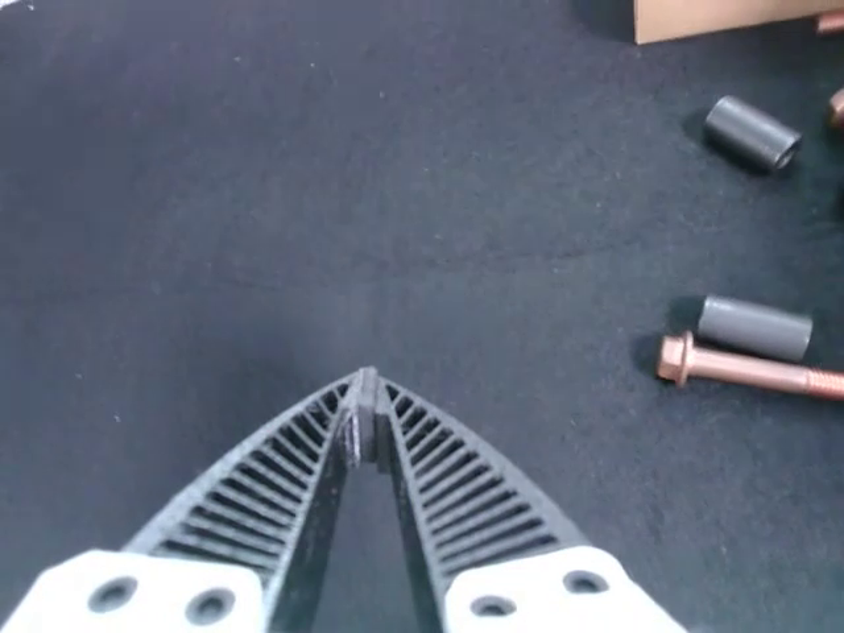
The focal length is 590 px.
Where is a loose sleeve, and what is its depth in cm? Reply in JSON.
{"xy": [754, 329], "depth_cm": 21.0}
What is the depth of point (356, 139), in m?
0.319
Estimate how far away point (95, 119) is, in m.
0.400
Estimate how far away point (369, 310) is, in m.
0.272
